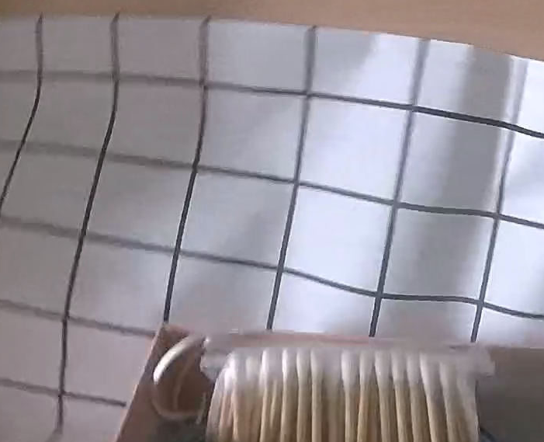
what depth is pixel (345, 139) at
Don't use digits. twenty-four centimetres
does pixel (143, 420) sit closer to the lens than pixel (503, 152) does yes
So how far away from us is pixel (95, 292) in this picture? Don't use digits. twenty-six centimetres
